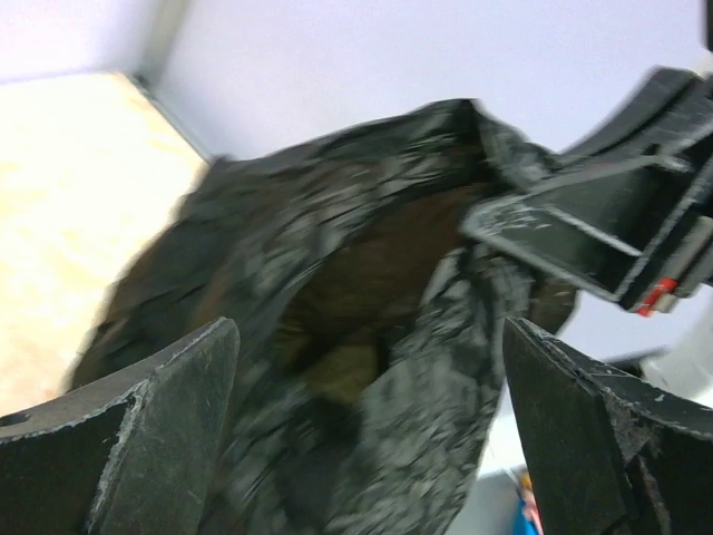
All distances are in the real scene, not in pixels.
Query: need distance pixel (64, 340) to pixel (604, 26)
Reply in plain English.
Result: I get 742 mm.
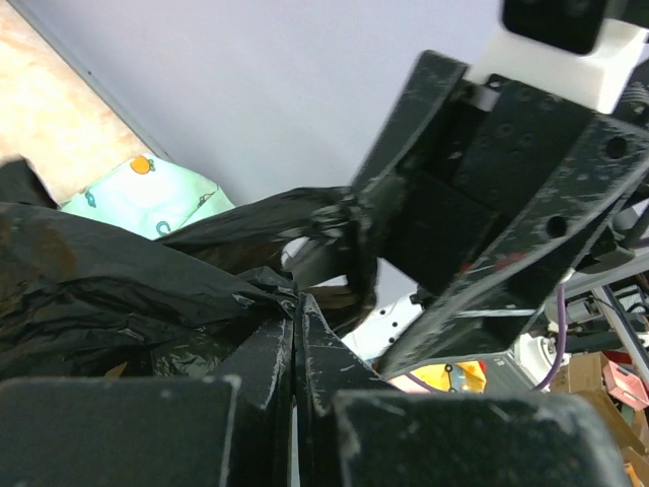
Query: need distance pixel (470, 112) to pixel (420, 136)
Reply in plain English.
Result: I get 27 mm.
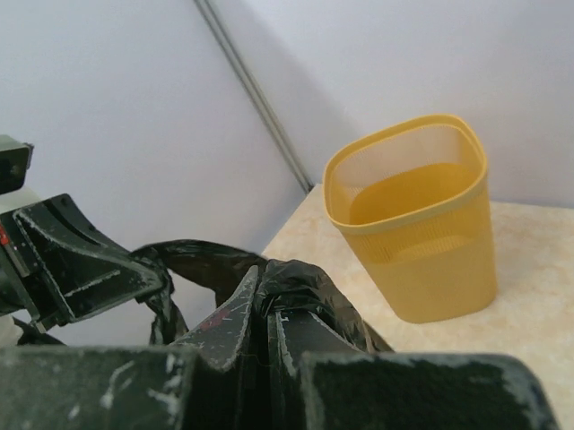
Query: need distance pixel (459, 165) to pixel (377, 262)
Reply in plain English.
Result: I get 234 mm.
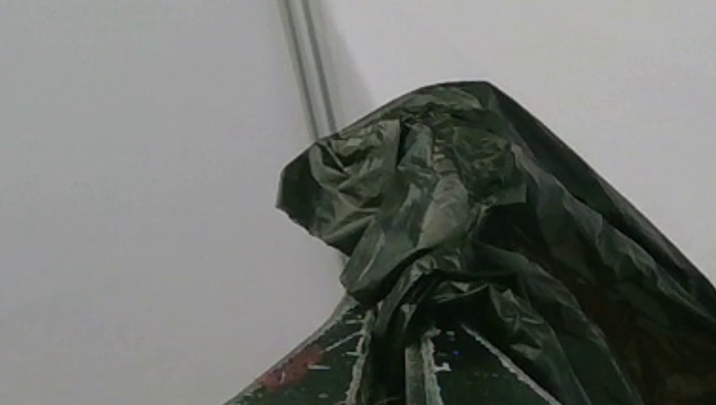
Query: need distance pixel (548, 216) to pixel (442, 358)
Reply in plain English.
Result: I get 39 mm.
